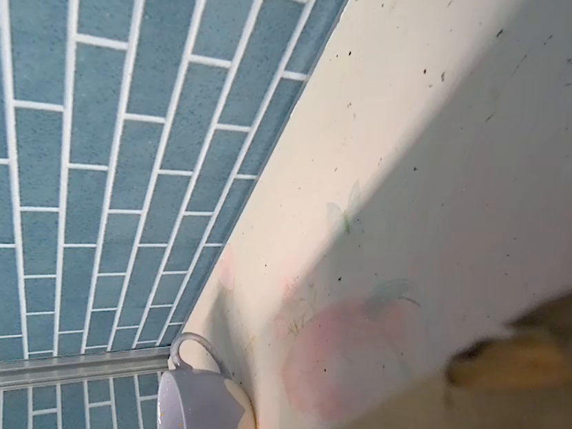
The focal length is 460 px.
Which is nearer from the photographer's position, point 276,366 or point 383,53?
point 383,53

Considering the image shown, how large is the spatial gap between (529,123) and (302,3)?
0.211m

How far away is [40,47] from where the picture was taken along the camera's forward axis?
1.092 ft

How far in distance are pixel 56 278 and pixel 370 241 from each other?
423 mm

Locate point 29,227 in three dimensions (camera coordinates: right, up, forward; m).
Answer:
(-0.268, -0.014, 0.468)

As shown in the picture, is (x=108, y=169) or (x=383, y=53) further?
(x=108, y=169)

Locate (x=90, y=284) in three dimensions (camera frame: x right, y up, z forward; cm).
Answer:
(-25.6, -8.7, 58.5)

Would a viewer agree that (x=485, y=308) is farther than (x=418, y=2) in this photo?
No

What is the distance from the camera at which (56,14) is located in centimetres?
32.0

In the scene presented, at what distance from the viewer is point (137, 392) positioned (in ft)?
2.506

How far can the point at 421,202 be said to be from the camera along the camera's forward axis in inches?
10.72

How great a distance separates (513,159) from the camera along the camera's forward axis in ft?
0.732

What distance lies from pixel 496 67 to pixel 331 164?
0.457 feet

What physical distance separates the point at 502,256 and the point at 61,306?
0.569 m

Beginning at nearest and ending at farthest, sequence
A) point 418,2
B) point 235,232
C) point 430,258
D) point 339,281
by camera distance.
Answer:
point 430,258
point 418,2
point 339,281
point 235,232

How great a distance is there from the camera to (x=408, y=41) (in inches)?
11.43

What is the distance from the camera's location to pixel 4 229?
460mm

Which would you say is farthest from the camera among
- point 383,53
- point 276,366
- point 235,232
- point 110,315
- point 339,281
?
point 110,315

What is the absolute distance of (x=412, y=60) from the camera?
0.939ft

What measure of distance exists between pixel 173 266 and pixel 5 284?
0.662ft

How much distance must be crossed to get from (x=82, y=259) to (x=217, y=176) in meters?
0.197

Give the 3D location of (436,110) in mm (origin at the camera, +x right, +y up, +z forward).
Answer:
(82, 52, 267)

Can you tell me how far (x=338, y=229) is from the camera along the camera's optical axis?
1.126 ft
